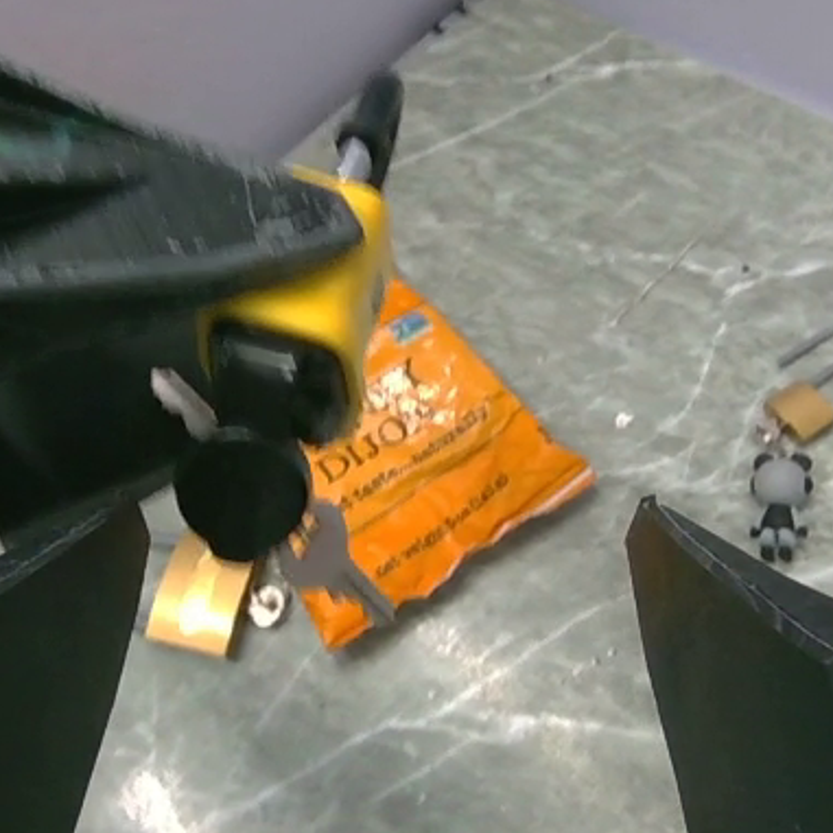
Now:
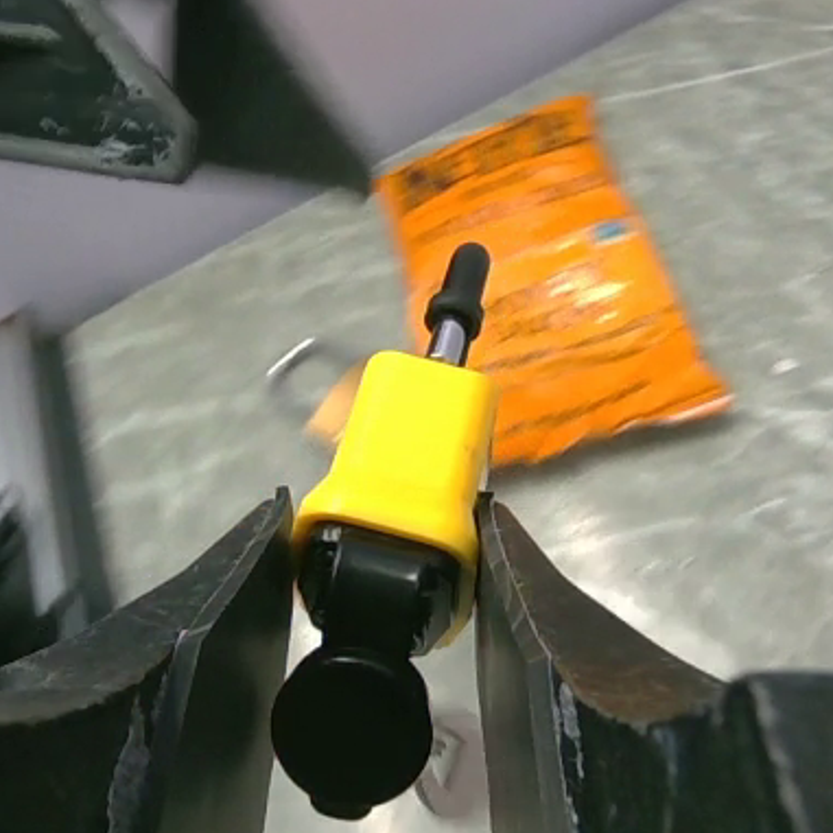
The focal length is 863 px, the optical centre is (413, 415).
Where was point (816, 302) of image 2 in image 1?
[627, 348]
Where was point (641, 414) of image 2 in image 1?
[512, 512]
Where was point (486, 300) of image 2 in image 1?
hidden
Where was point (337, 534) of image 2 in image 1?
moved
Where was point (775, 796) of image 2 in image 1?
on the gripper
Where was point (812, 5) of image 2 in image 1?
[511, 57]
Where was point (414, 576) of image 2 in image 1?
moved
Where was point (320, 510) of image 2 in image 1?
moved
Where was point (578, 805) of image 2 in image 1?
on the gripper
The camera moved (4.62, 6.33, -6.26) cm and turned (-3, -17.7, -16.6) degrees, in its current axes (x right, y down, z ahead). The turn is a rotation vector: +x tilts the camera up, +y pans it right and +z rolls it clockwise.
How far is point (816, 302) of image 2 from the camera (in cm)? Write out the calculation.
Same point in image 1: (627, 348)
Lens distortion: small
Without the rotation = (627, 348) rotated by (3, 17.7, 16.6) degrees = (962, 406)
Shift in x = 962 - 816 = 146 px
Pixels from centre = 962 - 413 = 549 px
Depth = (focal length * move right - pixels from centre * move ahead) / shift = (863 * 4.62 - 549 * (-6.26)) / 146 = (3987.06 - (-3436.74)) / 146 = 7423.8 / 146 = 50.8 cm
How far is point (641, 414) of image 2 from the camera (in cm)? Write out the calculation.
Same point in image 1: (512, 512)
Lens distortion: small
Without the rotation = (512, 512) rotated by (3, 17.7, 16.6) degrees = (767, 540)
Shift in x = 767 - 641 = 126 px
Pixels from centre = 767 - 413 = 354 px
Depth = (focal length * move right - pixels from centre * move ahead) / shift = (863 * 4.62 - 354 * (-6.26)) / 126 = (3987.06 - (-2216.04)) / 126 = 6203.1 / 126 = 49.2 cm
